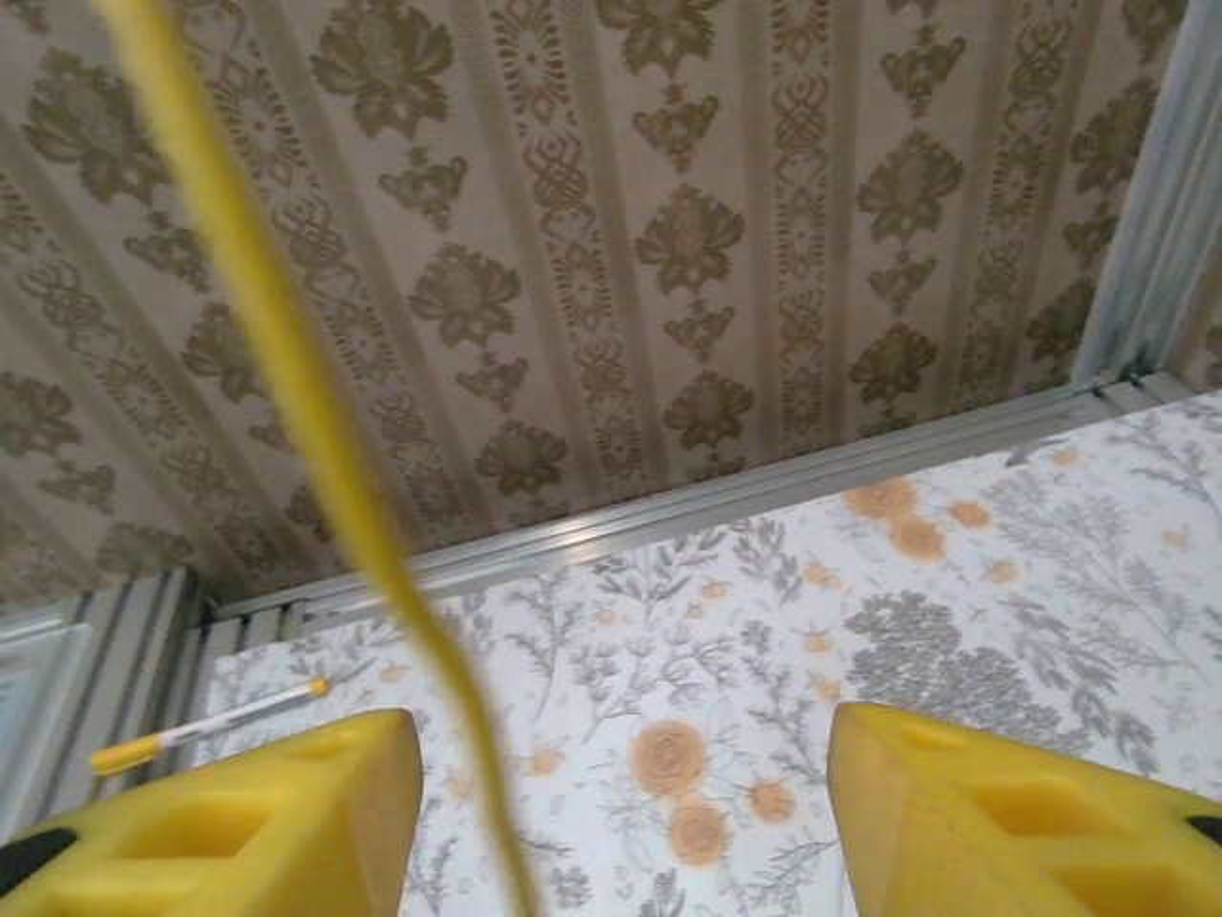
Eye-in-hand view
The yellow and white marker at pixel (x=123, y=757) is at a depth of 17.1 in.
